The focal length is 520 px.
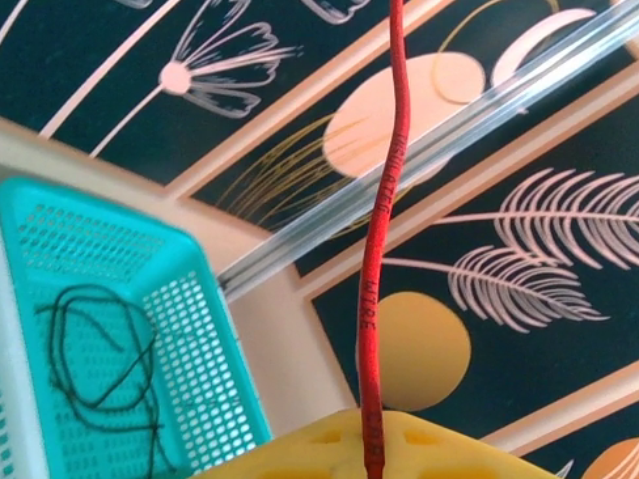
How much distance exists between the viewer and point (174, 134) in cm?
60.0

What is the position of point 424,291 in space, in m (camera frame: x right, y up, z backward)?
(0.161, -0.079, -0.782)

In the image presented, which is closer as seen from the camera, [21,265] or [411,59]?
[21,265]

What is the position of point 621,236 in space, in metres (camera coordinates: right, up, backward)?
(0.404, 0.005, -0.664)

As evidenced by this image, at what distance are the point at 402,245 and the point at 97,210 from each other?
44.9cm

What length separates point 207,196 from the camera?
0.724m

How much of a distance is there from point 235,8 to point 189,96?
111 millimetres

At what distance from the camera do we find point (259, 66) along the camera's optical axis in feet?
1.842

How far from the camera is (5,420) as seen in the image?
0.364 m

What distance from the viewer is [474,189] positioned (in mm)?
777

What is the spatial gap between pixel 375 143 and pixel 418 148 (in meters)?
0.080

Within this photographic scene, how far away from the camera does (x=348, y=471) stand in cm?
6.9

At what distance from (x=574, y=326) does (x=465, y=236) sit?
19.9 cm

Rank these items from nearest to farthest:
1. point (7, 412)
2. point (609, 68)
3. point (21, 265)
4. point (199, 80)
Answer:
point (7, 412) → point (21, 265) → point (199, 80) → point (609, 68)

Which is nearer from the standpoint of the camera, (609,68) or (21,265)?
(21,265)

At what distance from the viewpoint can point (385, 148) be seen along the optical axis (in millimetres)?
791

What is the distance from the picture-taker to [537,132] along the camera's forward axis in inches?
29.41
